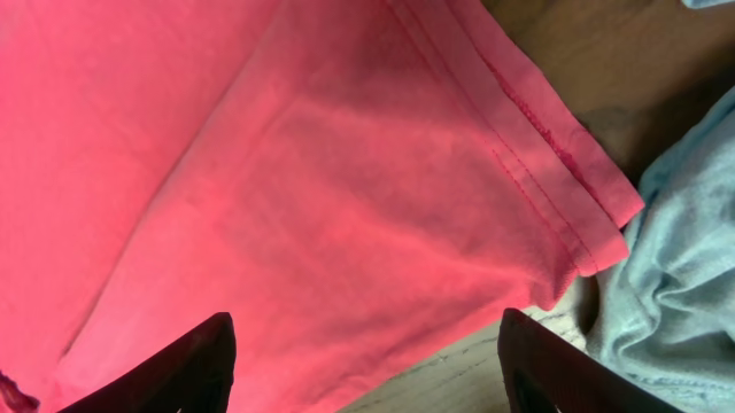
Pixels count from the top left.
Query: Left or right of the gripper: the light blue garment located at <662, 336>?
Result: right
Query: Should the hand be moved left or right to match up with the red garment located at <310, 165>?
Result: left
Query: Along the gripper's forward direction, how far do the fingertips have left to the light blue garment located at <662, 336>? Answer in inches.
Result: 1.7 in
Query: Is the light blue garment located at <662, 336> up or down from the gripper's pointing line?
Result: down
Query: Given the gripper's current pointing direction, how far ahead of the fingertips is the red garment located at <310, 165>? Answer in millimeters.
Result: 100 mm
